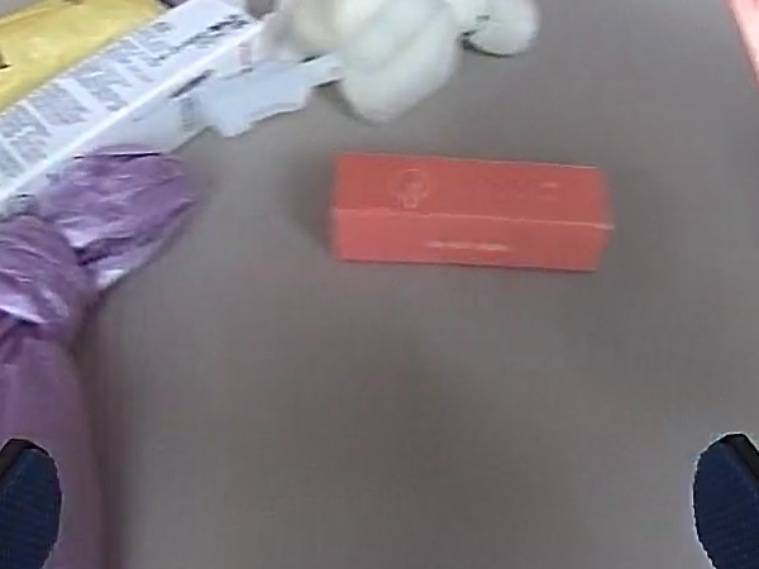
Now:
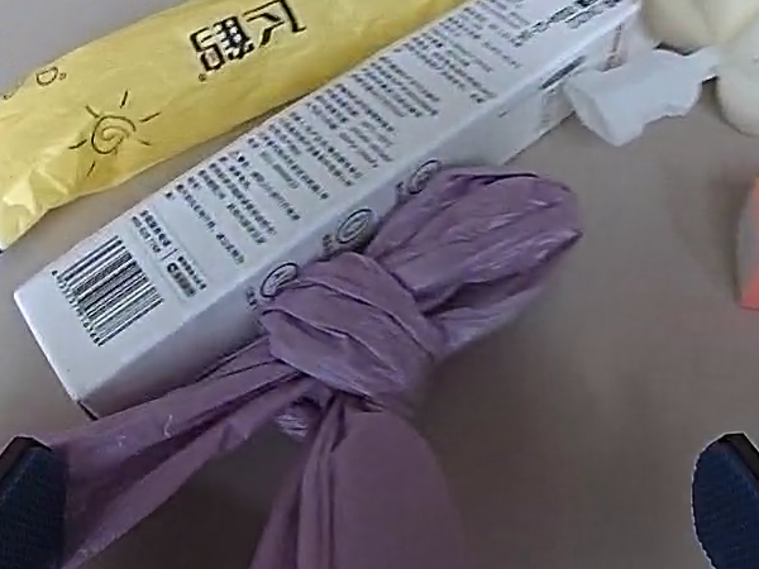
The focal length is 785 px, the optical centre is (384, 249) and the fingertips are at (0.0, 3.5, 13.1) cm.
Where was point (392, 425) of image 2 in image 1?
[53, 346]
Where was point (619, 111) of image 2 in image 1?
[231, 110]
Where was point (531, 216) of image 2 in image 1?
[157, 188]
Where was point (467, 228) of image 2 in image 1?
[112, 198]
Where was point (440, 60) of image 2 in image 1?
[93, 81]
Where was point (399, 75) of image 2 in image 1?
[62, 95]
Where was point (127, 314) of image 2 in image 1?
out of view
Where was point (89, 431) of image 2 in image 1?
out of view
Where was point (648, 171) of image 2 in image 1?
[279, 157]
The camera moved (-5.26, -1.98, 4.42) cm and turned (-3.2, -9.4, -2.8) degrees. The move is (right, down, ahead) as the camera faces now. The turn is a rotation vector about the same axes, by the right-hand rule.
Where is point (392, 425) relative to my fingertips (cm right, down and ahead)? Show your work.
Match in image 1: (53, 346)
Lens distortion: too large to triangulate
Depth ≈ 11.7 cm
Right of the camera = (x - centre x) × depth / focal length = (392 - 384) × 11.7 / 785 = 0.1 cm
Down from the camera = (y - centre y) × depth / focal length = (425 - 249) × 11.7 / 785 = 2.6 cm
From the fingertips = (right, down, depth) - fingertips = (0.1, 2.6, 11.7) - (0.0, 3.5, 13.1) = (0.1, -0.9, -1.4) cm
Between the fingers? maybe
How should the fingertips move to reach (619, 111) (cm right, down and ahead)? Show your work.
Match in image 1: (231, 110)
Lens distortion: small
Without the rotation = (231, 110) rotated by (3.2, 9.4, 2.8) degrees = (369, 63)
Parallax in x = 369 - 619 = -250 px
Pixels from centre = 369 - 384 = -15 px
Depth = (focal length × move right - pixels from centre × move ahead) / parallax = (785 × (-5.26) - (-15) × 4.42) / (-250) = (-4129.1 - (-66.3)) / (-250) = -4062.8 / (-250) = 16.3 cm
Right of the camera ≈ 5.1 cm
Down from the camera ≈ -3.0 cm
From the fingertips = (right, down, depth) - fingertips = (5.1, -3.0, 16.3) - (0.0, 3.5, 13.1) = (5.1, -6.5, 3.2) cm
Between the fingers? no
